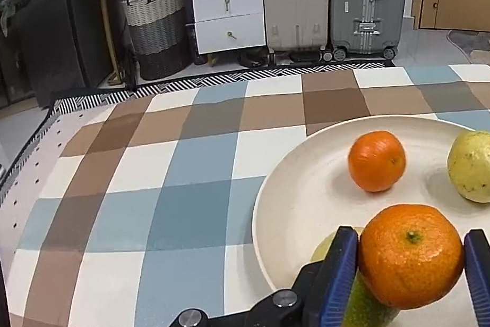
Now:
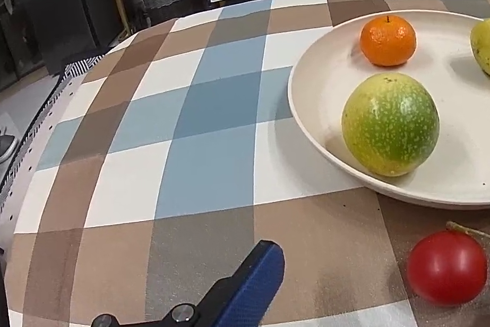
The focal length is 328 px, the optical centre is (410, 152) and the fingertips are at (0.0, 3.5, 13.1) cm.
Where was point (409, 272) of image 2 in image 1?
out of view
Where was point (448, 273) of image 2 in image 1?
out of view
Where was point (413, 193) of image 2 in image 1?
out of view
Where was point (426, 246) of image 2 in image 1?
out of view
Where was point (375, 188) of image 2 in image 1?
out of view
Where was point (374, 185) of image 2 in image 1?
out of view
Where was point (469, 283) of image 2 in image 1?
out of view
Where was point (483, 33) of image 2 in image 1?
[459, 156]
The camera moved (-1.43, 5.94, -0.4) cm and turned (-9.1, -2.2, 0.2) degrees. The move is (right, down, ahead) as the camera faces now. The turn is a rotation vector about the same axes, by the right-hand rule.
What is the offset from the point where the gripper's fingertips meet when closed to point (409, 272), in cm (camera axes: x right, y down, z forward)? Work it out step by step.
Same point in image 1: out of view, so can't triangulate
Depth: about 14.3 cm
Right of the camera: about -0.1 cm
Down from the camera: about 5.5 cm
Offset = (right, down, depth) - fingertips = (-0.1, 5.5, 14.3) - (0.0, 3.5, 13.1) = (-0.1, 2.0, 1.2) cm
Is that point where the fingertips would close? no
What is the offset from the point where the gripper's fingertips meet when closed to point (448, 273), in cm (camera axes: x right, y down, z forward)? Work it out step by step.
Same point in image 1: out of view, so can't triangulate
Depth: about 13.1 cm
Right of the camera: about 1.6 cm
Down from the camera: about 5.1 cm
Offset = (right, down, depth) - fingertips = (1.6, 5.1, 13.1) - (0.0, 3.5, 13.1) = (1.6, 1.6, 0.0) cm
Is that point where the fingertips would close? maybe
